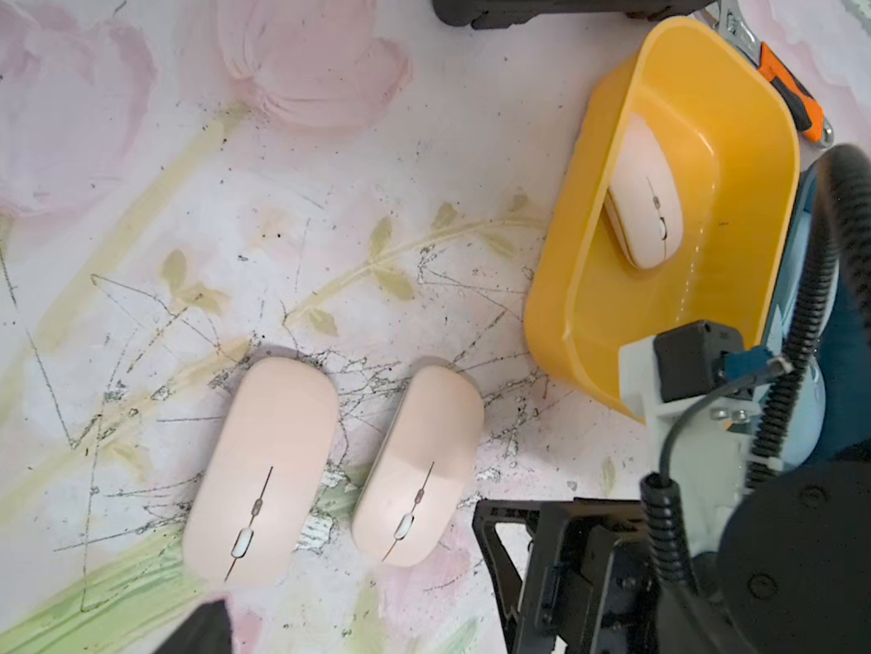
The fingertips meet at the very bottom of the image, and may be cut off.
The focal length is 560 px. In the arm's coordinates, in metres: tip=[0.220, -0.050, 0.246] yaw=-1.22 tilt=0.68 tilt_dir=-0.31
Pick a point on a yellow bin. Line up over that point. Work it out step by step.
Yellow bin: pixel (717, 114)
Going straight down, the gripper lands at: (265, 447)
Offset right in the picture ≈ 0.325 m
Offset up in the picture ≈ 0.212 m
Picture right, in the arm's axes = (cos(yaw), sin(yaw)) = (cos(-1.22), sin(-1.22)) = (0.344, -0.939)
Picture up, in the arm's axes = (-sin(yaw), cos(yaw)) = (0.939, 0.344)
Move = offset right × picture right + offset up × picture up = 0.325 × (0.344, -0.939) + 0.212 × (0.939, 0.344) = (0.311, -0.232) m
Target = tip + move = (0.220, -0.050) + (0.311, -0.232) = (0.531, -0.282) m
Length of the move = √(0.311² + (-0.232)²) = 0.388 m
Lined up already (within 0.02 m)? 0.388 ≥ 0.02, so no
